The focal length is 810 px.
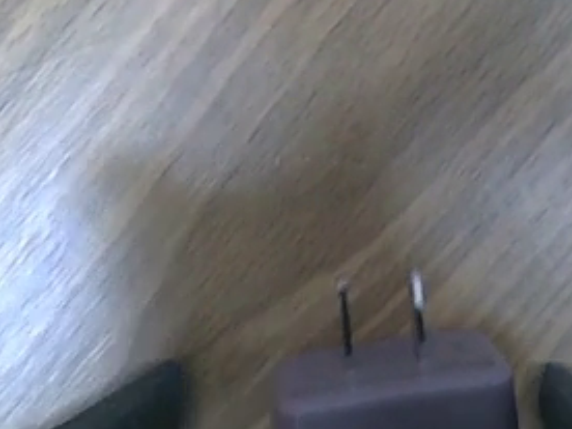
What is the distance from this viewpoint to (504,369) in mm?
129

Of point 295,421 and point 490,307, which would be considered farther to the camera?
point 490,307

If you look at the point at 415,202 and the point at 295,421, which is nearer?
the point at 295,421

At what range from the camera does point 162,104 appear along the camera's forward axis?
14.7cm

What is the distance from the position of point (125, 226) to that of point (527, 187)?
0.074 meters

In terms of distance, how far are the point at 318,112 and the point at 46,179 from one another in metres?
0.049

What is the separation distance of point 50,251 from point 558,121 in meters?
0.095

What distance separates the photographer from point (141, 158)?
14.8 centimetres

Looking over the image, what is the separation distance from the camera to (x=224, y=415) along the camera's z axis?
155 mm

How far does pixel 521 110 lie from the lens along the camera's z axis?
0.147 metres

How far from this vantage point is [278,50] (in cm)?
14.5

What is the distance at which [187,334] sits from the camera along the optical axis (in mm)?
152

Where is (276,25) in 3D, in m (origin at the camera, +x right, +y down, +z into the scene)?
(-0.001, -0.032, 0.145)

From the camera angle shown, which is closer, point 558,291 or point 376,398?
point 376,398

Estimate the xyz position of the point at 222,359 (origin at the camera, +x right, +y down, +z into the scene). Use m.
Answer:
(-0.011, 0.027, 0.153)

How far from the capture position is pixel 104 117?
0.147 metres

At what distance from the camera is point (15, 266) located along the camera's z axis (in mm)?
151

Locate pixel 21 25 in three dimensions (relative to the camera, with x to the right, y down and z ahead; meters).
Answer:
(-0.043, -0.031, 0.145)

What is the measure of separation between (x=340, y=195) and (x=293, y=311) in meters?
0.023
